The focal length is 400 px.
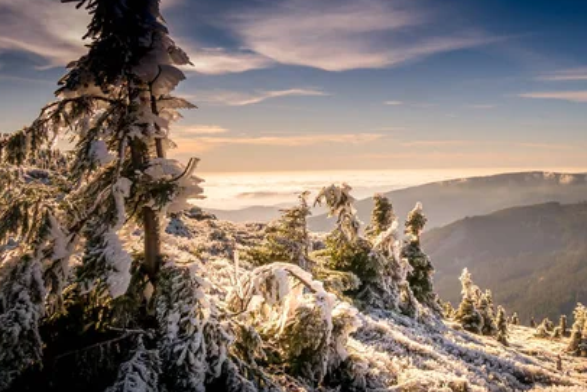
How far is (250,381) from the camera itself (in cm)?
868

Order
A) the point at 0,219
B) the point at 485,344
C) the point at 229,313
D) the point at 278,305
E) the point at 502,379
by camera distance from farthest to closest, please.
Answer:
the point at 485,344 → the point at 502,379 → the point at 278,305 → the point at 229,313 → the point at 0,219

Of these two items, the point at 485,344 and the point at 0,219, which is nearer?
the point at 0,219

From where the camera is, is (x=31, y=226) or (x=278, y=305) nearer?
(x=31, y=226)

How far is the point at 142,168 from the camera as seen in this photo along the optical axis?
7871 mm

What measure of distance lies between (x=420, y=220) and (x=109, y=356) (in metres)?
36.1

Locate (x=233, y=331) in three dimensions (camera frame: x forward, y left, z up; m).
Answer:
(8.95, 1.27, -2.96)

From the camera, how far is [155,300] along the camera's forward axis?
27.2 ft

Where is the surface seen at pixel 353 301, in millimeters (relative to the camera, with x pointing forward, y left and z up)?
(25407, -3908, -6742)

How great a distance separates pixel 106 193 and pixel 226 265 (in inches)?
580

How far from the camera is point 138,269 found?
28.0 feet

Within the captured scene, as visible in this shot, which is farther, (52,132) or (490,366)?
(490,366)

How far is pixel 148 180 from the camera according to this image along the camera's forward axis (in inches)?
307

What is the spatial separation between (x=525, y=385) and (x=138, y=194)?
726 inches

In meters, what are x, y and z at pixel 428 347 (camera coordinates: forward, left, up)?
(18.74, -6.50, -7.26)

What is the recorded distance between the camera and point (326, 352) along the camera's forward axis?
10.4 meters

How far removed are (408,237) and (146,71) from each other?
3460 centimetres

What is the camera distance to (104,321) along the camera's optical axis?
8202mm

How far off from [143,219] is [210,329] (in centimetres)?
257

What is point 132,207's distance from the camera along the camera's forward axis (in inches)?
320

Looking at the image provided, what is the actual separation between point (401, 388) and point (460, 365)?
7.07 metres

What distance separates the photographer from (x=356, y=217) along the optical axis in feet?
60.9

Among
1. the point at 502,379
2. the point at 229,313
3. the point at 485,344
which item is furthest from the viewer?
the point at 485,344
